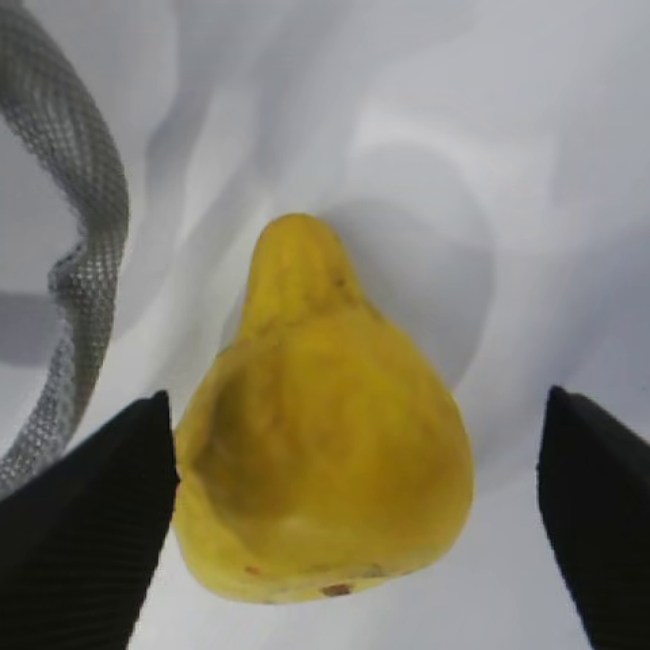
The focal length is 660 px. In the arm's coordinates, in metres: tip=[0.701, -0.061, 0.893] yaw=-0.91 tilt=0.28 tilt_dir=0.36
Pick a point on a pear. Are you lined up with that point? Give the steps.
Pear: pixel (325, 466)
Spot straight below the gripper: (353, 428)
Offset right in the picture ≈ -0.006 m
Offset up in the picture ≈ -0.006 m
Picture right, in the arm's axes = (cos(yaw), sin(yaw)) = (cos(-0.91), sin(-0.91)) = (0.614, -0.790)
Picture up, in the arm's axes = (-sin(yaw), cos(yaw)) = (0.790, 0.614)
Move = offset right × picture right + offset up × picture up = -0.006 × (0.614, -0.790) + (-0.006) × (0.790, 0.614) = (-0.008, 0.001) m
Goal = tip + move = (0.701, -0.061) + (-0.008, 0.001) = (0.693, -0.060) m
Length of the move = √((-0.008)² + 0.001²) = 0.008 m
Lined up (within 0.02 m)? 0.008 < 0.02, so yes
